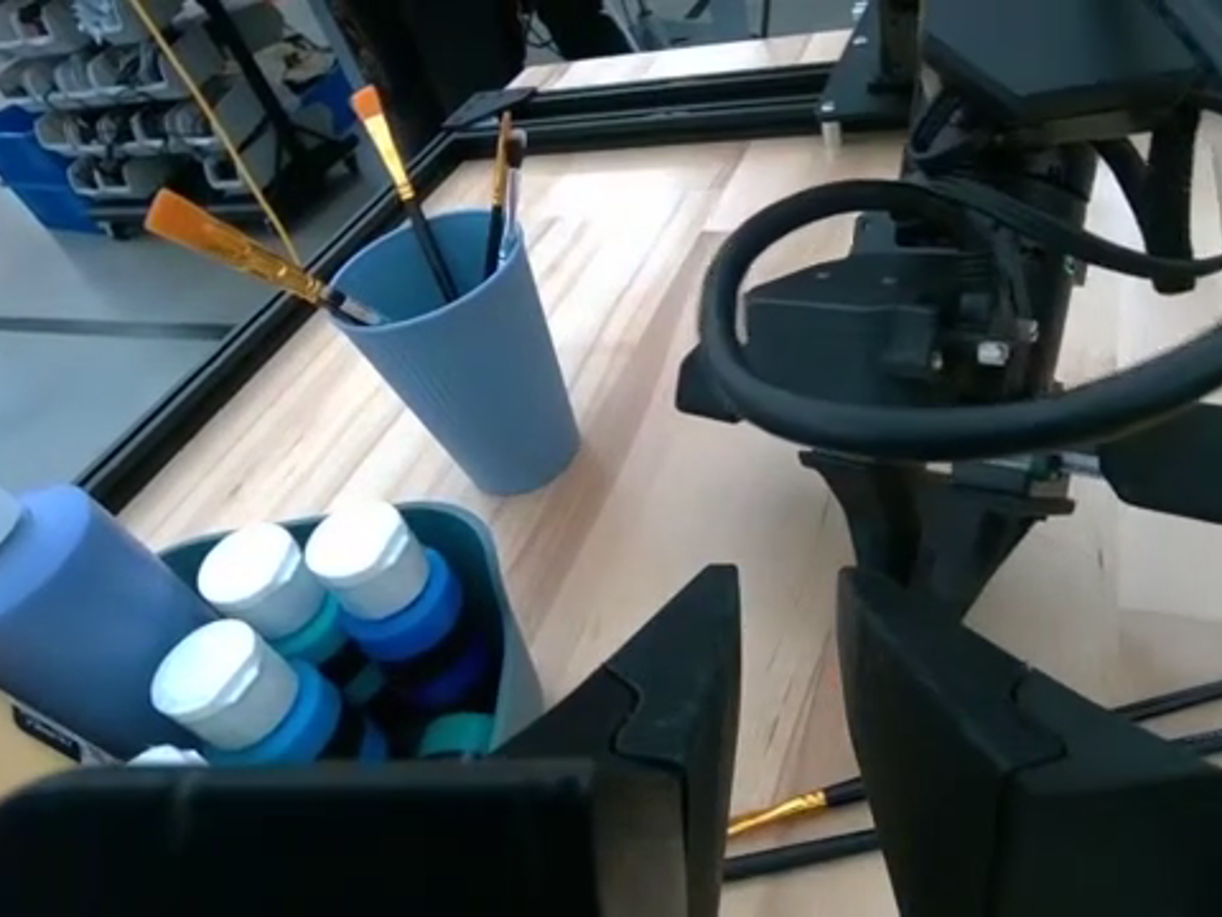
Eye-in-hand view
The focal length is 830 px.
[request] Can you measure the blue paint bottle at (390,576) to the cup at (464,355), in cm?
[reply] 11.6 cm.
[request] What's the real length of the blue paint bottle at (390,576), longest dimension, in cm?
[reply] 7.1 cm.
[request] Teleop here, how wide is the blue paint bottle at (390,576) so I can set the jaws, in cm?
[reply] 3.2 cm.
